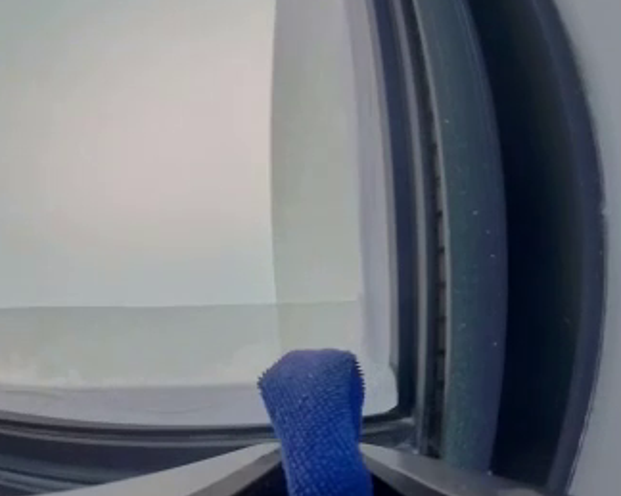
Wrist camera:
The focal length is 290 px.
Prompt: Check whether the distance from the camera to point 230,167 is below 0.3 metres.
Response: Yes

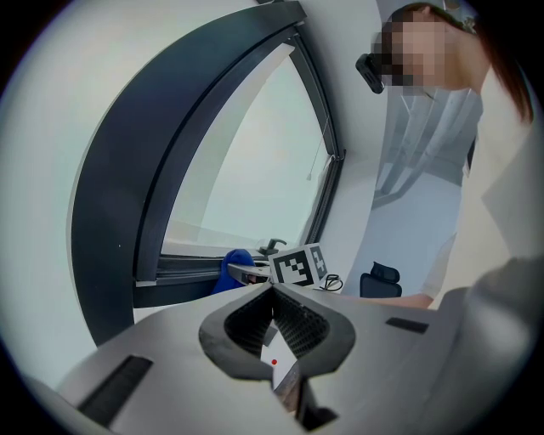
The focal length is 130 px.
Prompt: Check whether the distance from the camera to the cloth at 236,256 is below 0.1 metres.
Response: No

